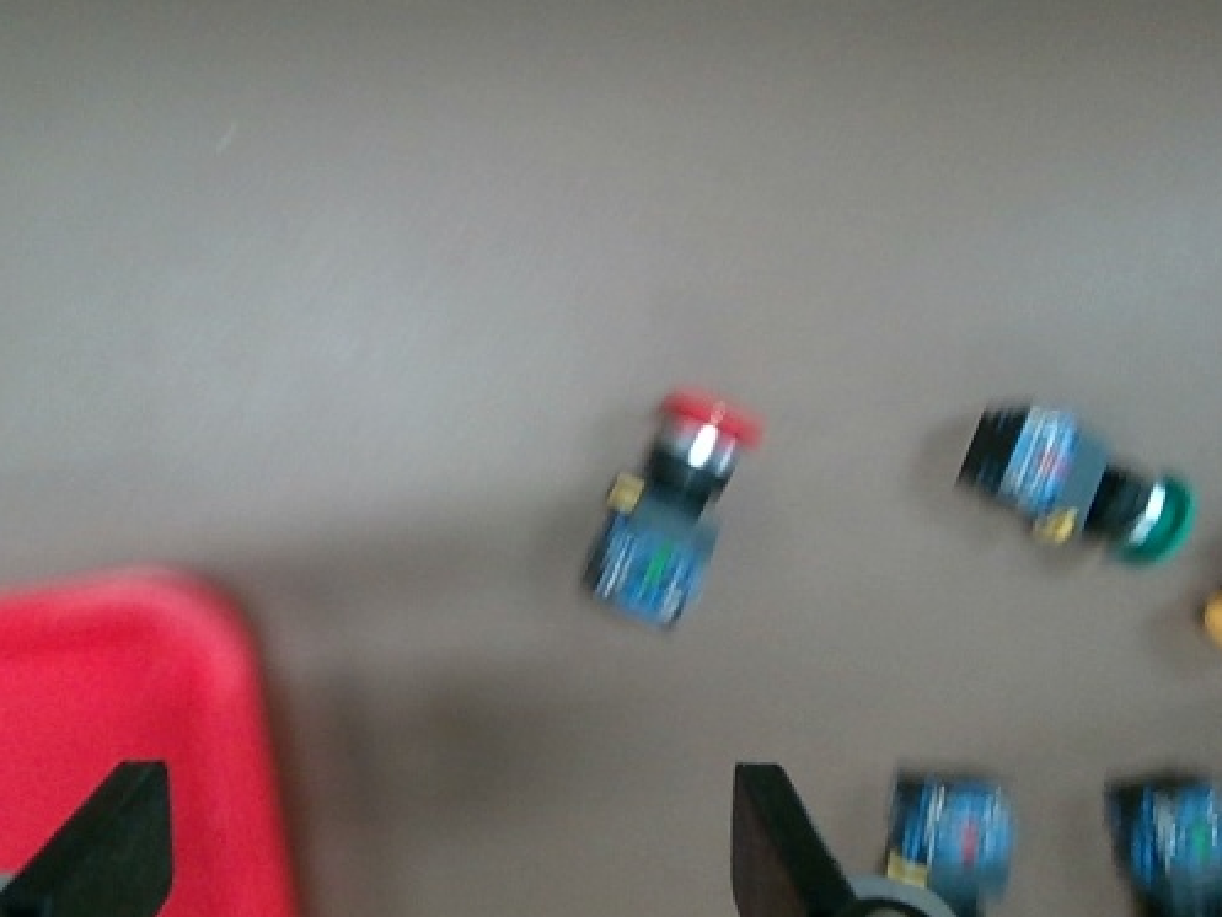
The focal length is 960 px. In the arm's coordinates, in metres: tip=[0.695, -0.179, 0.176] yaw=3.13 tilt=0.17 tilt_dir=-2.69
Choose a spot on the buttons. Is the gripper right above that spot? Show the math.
Buttons: at (655, 549)
Going straight down, the gripper lands at: (412, 590)
Offset right in the image ~ 0.085 m
Offset up in the image ~ 0.014 m
Image right, in the arm's axes = (cos(yaw), sin(yaw)) = (cos(3.13), sin(3.13)) = (-1.000, 0.012)
Image up, in the arm's axes = (-sin(yaw), cos(yaw)) = (-0.012, -1.000)
Move = offset right * image right + offset up * image up = 0.085 * (-1.000, 0.012) + 0.014 * (-0.012, -1.000) = (-0.085, -0.013) m
New position = tip + move = (0.695, -0.179) + (-0.085, -0.013) = (0.610, -0.192) m
Distance to move = sqrt((-0.085)**2 + (-0.013)**2) = 0.086 m
Lined up (within 0.02 m)? 0.086 >= 0.02, so no
